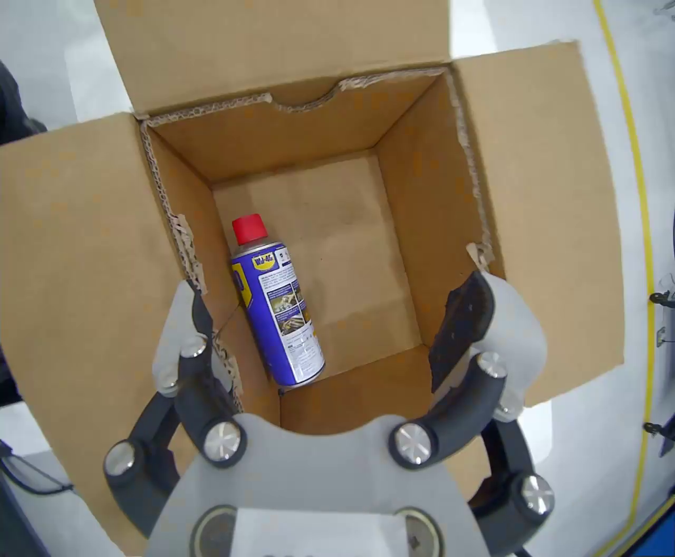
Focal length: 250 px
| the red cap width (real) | 0.031 m |
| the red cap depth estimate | 0.269 m |
